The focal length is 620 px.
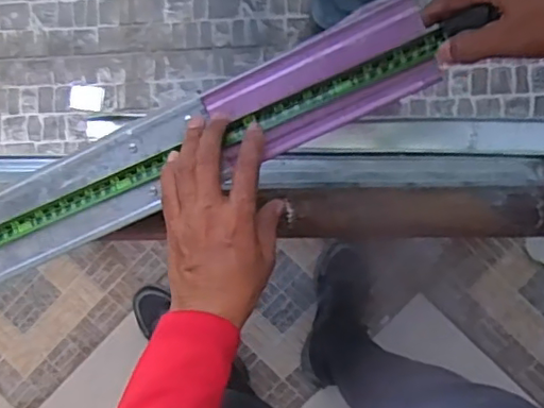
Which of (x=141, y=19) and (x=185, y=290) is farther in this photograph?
(x=141, y=19)

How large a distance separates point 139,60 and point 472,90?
707mm

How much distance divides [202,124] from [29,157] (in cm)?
97.7

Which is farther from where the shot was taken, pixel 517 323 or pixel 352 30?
pixel 517 323

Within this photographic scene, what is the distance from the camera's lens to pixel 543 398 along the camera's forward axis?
1416 mm

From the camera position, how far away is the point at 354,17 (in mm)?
511

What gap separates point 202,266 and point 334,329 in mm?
823

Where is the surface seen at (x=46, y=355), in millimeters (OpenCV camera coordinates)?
(-523, 350, 1371)

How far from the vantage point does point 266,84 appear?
519 mm

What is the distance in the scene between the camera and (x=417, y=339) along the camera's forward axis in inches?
54.63

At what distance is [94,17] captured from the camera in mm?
1339

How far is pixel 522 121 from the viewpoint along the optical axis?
1.379 m

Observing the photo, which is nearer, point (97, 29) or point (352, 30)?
point (352, 30)

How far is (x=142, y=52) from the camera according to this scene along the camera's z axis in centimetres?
134.6

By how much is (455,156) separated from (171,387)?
3.596ft

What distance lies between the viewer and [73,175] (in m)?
0.527

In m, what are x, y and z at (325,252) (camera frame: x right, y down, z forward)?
(0.110, 0.105, 1.369)

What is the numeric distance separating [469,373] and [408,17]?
42.74 inches

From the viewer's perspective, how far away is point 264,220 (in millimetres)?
522

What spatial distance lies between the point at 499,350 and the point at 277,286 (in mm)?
492

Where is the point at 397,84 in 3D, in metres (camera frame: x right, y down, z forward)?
(0.098, -0.096, 0.525)
